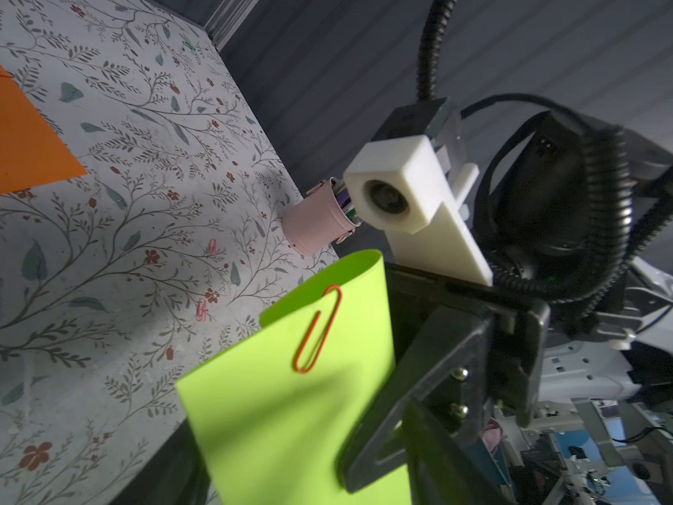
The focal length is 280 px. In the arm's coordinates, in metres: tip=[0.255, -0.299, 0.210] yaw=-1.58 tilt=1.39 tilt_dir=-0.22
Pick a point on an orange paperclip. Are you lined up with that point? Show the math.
Orange paperclip: pixel (316, 329)
Spot straight below the gripper: (75, 491)
Offset right in the image ≈ -0.020 m (measured in the arm's xy plane; from this camera angle, the point appears right of the landing spot)
Offset up in the image ≈ 0.012 m
Image right, in the arm's axes = (cos(yaw), sin(yaw)) = (cos(-1.58), sin(-1.58)) = (-0.009, -1.000)
Image up, in the arm's axes = (-sin(yaw), cos(yaw)) = (1.000, -0.009)
Move = offset right × image right + offset up × image up = -0.020 × (-0.009, -1.000) + 0.012 × (1.000, -0.009) = (0.012, 0.020) m
New position = tip + move = (0.255, -0.299) + (0.012, 0.020) = (0.267, -0.279) m
Length of the move = √(0.012² + 0.020²) = 0.023 m
Lined up (within 0.02 m)? 0.023 ≥ 0.02, so no
